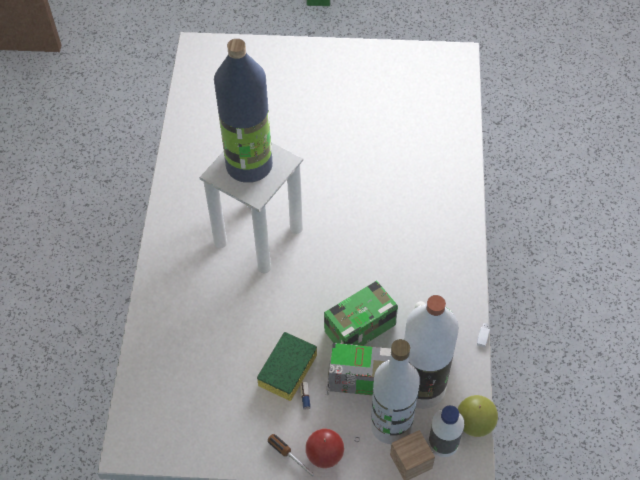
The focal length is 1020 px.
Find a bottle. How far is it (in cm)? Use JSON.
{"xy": [446, 431], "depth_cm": 173.6}
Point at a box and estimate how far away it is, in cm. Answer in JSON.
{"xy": [355, 367], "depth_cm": 183.0}
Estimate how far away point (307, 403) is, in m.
1.860
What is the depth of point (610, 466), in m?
2.591
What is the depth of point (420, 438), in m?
1.776
